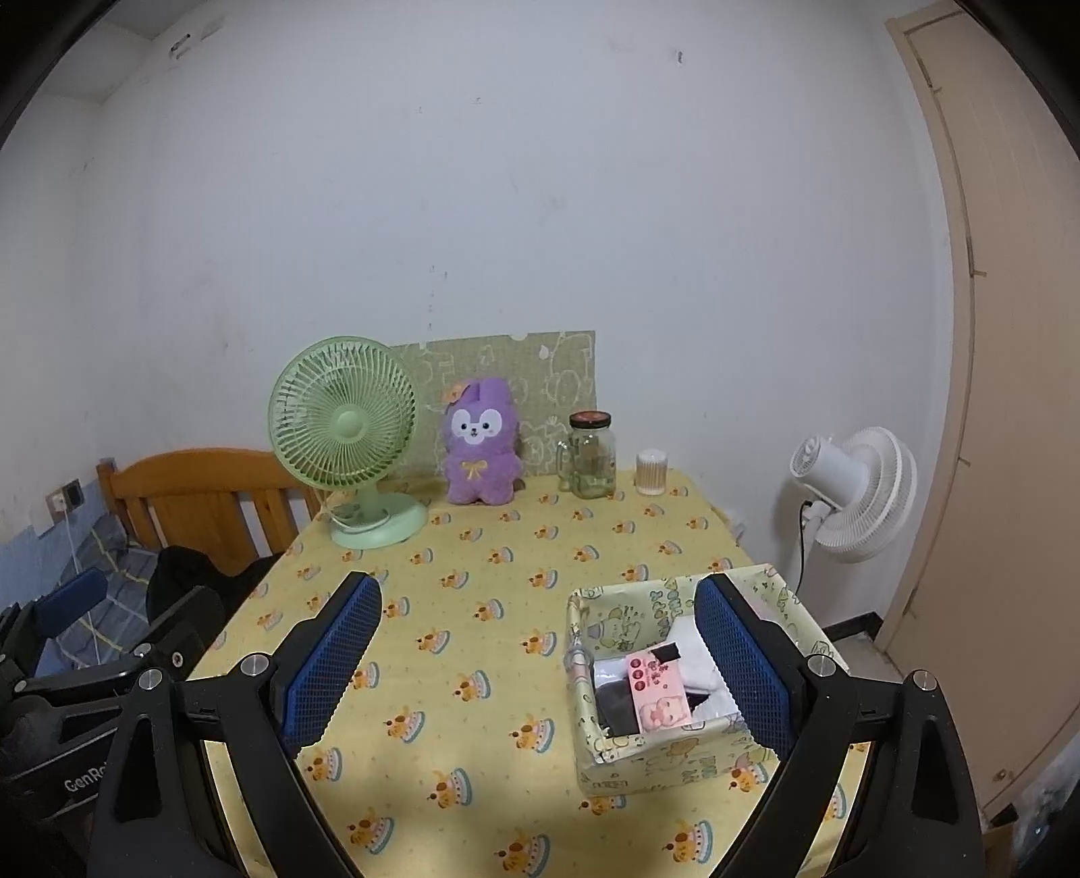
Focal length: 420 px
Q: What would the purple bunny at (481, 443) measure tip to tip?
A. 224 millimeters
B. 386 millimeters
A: A.
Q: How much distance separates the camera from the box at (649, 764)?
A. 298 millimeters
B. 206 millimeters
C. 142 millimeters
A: B.
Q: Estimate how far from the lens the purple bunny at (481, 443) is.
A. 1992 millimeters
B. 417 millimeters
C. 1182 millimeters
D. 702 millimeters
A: D.
